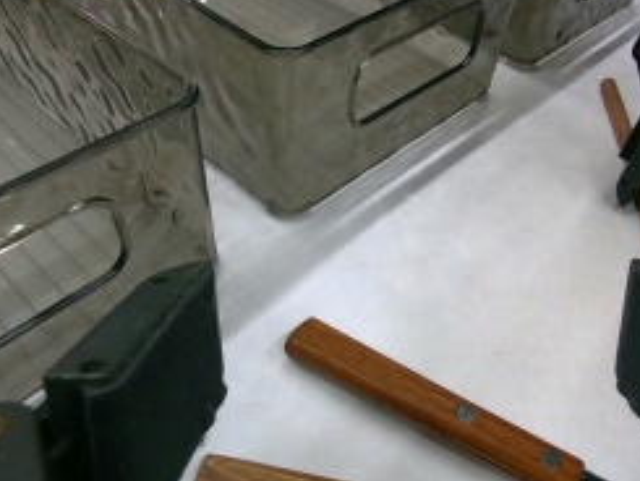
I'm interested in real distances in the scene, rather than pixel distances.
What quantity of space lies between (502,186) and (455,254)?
0.166ft

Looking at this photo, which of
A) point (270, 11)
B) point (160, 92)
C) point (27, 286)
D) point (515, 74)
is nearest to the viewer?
point (160, 92)

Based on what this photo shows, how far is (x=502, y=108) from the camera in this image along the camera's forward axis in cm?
29.6

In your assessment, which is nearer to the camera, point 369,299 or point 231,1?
point 369,299

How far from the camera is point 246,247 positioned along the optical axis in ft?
0.742

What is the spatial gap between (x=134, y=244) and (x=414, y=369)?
0.098 metres

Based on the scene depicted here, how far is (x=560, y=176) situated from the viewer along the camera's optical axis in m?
0.261

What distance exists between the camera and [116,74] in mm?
198

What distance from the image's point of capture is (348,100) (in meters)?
0.213

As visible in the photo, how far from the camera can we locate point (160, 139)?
160 millimetres

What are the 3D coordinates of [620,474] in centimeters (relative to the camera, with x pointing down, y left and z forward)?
(7.3, -9.4, 16.7)

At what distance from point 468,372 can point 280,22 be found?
0.242m

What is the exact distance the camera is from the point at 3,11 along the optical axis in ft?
0.814

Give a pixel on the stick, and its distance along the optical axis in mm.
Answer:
[617,116], 290 mm

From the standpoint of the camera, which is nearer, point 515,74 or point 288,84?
point 288,84

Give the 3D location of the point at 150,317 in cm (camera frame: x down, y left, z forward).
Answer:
(1.0, 2.3, 7.9)

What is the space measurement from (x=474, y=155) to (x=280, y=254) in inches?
4.35

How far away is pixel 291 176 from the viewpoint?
220 millimetres
